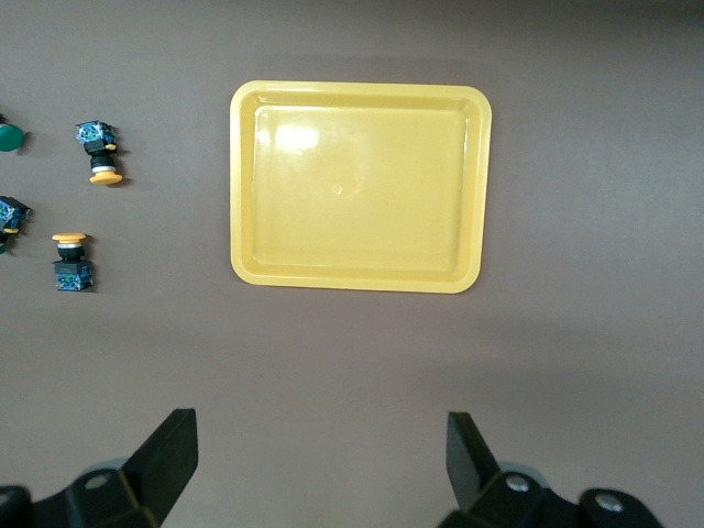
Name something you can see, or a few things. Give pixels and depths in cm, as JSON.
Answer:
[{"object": "yellow tray", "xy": [361, 90], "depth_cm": 54.5}]

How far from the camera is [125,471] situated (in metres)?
0.114

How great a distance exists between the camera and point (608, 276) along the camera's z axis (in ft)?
1.917

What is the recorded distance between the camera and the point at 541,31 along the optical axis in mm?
544

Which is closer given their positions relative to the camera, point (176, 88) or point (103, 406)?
point (176, 88)

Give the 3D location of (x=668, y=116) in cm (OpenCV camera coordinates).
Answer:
(41.0, -19.6, 55.2)

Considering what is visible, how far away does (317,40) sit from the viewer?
55.8cm

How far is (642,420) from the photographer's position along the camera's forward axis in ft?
2.005

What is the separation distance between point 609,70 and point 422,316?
405mm

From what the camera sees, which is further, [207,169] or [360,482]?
[360,482]

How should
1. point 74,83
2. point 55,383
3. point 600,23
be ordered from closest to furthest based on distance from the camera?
point 600,23
point 74,83
point 55,383

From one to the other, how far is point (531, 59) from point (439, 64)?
4.71 inches

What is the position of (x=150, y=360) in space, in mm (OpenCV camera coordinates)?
(-306, 141, 633)

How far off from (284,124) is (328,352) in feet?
1.064

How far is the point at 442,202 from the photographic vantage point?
582 mm

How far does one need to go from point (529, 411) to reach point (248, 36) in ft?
2.147

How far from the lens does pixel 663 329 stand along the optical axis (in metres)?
0.591

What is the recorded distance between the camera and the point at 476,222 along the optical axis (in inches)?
22.17
